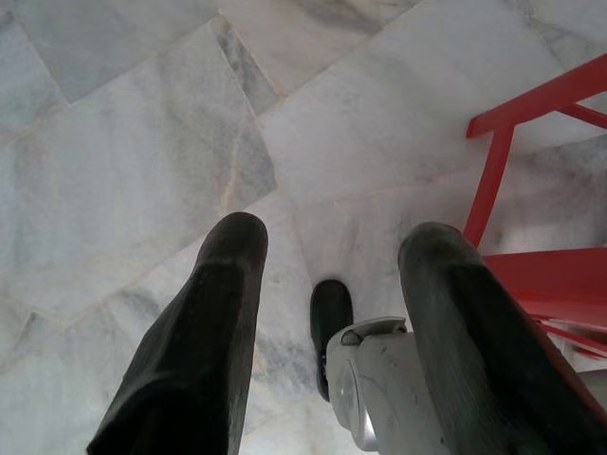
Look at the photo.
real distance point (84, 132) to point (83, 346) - 38 cm
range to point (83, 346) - 67 cm
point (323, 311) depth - 62 cm
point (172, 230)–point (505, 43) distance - 69 cm
